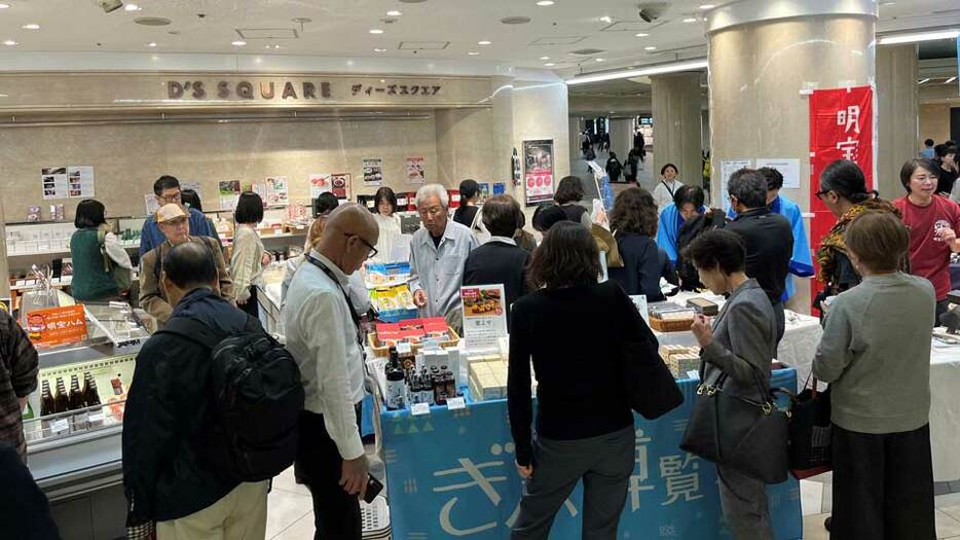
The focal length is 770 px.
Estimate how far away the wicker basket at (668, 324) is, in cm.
389.1
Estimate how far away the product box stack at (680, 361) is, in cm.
353.5
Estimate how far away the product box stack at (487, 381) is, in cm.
337.9
